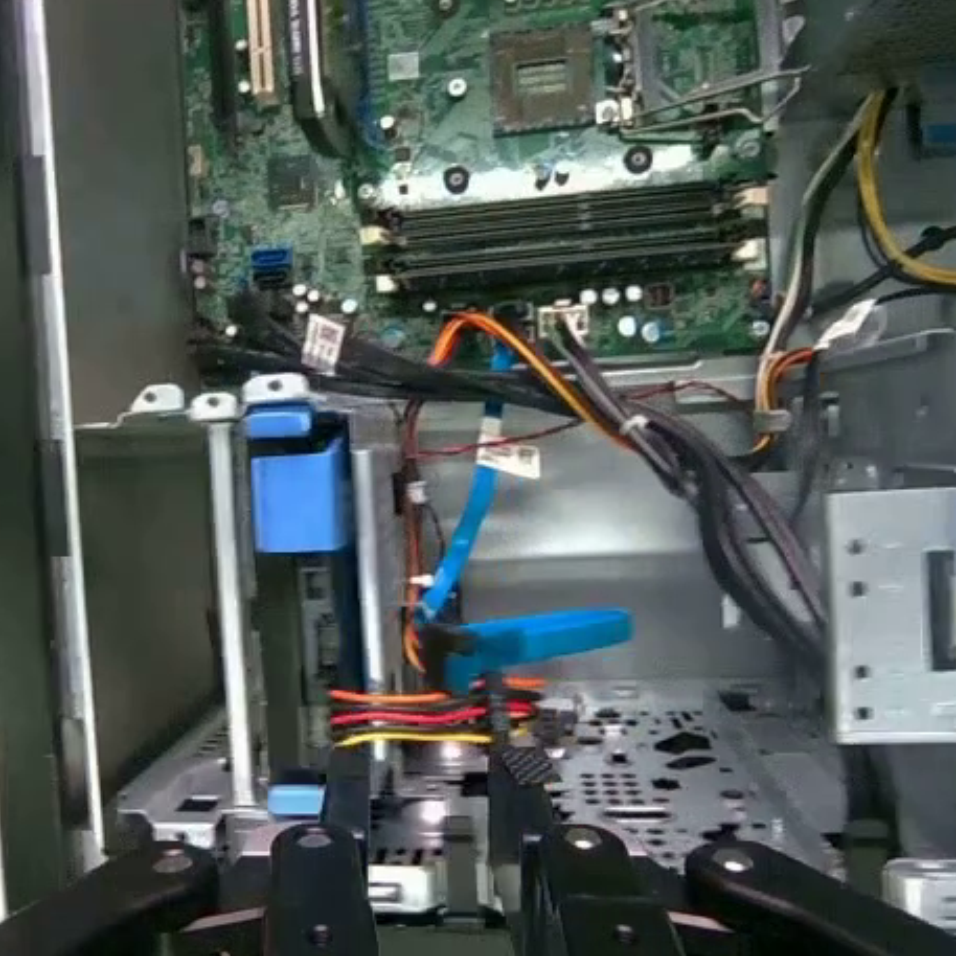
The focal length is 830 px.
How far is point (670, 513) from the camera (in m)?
0.360
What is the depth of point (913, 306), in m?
0.332
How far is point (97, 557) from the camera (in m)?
0.274
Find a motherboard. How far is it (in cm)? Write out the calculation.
Location: (513, 137)
Opposite edges: (189, 156), (770, 156)
Span in pixels = 770 - 189 = 581 px
True span: about 24.6 cm
Distance = focal length * true span / span in pixels = 830 * 24.6 / 581 = 35.1 cm
